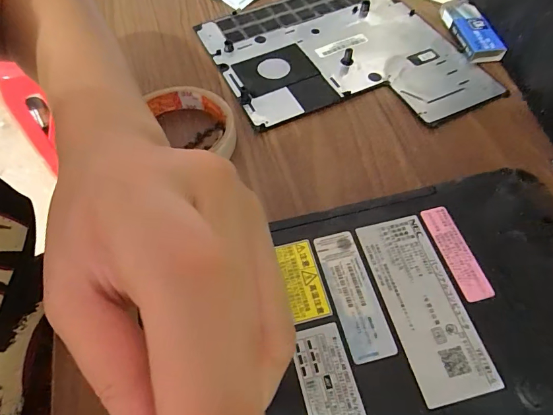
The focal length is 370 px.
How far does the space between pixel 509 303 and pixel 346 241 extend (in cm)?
9.1

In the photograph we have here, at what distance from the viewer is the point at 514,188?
239mm

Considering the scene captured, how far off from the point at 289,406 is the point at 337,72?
0.278 meters

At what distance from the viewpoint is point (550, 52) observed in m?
0.408

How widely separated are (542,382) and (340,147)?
19.4cm

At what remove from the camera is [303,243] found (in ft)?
0.722

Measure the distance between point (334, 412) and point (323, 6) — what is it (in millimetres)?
376

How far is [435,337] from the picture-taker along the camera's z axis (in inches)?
7.73

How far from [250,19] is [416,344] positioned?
0.337m

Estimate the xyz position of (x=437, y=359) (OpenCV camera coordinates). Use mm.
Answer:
(80, 75, 191)

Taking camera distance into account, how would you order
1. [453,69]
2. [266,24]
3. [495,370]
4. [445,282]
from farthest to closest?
[266,24]
[453,69]
[445,282]
[495,370]

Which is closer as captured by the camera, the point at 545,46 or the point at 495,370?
the point at 495,370

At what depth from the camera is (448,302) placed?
20.4 centimetres

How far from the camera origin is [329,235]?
0.733 ft

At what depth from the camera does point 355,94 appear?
327 millimetres

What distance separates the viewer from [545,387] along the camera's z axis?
0.186 metres

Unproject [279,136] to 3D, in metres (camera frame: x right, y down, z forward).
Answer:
(0.002, -0.058, 0.305)

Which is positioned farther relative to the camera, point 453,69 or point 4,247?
point 453,69

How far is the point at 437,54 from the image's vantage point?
352 mm

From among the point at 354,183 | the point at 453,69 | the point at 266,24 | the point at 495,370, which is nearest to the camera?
the point at 495,370

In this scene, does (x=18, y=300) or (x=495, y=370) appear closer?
(x=495, y=370)

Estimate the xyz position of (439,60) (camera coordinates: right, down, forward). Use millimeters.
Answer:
(151, -138, 349)

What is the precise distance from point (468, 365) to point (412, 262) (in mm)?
57
